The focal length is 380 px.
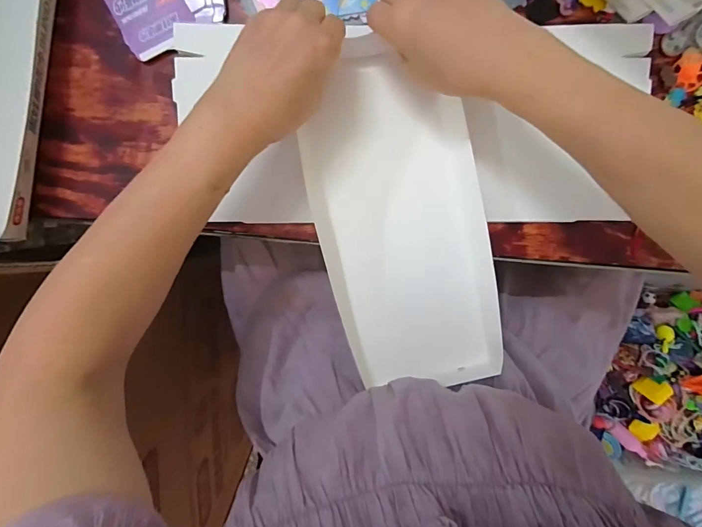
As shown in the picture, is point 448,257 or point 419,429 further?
point 448,257

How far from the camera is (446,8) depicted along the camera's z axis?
256 mm

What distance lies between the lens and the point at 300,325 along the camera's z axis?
461 millimetres

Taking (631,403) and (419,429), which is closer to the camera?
(419,429)

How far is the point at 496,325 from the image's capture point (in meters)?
0.364

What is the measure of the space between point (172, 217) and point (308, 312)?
0.817 ft

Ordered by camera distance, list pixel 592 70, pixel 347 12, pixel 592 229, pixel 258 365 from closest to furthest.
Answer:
pixel 592 70, pixel 347 12, pixel 592 229, pixel 258 365

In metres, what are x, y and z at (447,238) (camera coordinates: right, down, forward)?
(0.096, -0.025, 0.372)

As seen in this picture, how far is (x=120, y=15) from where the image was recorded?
0.337 m

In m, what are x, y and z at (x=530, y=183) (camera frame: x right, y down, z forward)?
(0.180, -0.081, 0.372)

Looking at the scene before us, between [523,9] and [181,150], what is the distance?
1.126 feet

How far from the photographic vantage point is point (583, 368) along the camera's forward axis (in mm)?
484

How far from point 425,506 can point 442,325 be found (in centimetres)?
19.8

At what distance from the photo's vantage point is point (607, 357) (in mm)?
508

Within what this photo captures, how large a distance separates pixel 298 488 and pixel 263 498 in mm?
21

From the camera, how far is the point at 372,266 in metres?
0.381

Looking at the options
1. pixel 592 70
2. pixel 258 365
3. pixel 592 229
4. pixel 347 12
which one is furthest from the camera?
pixel 258 365

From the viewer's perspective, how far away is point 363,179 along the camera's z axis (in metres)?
0.364

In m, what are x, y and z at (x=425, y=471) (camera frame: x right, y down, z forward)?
(0.047, 0.131, 0.244)

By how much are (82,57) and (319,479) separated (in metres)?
0.421

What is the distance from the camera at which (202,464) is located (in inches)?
25.51

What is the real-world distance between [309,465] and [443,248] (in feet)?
0.749
